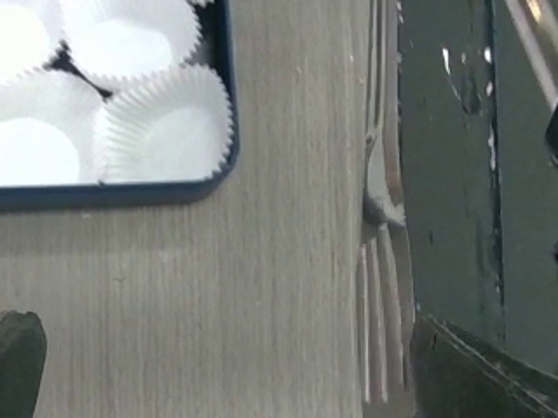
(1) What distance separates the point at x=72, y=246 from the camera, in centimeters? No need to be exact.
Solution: Depth: 35 cm.
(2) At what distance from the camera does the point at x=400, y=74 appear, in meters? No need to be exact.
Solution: 0.41 m from the camera.
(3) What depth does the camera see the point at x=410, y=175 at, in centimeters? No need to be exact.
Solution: I'd say 40 cm.
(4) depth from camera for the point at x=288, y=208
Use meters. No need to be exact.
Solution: Around 0.38 m.
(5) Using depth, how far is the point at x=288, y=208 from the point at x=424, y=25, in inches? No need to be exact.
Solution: It's about 5 in.
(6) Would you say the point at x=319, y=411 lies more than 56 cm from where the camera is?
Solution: No
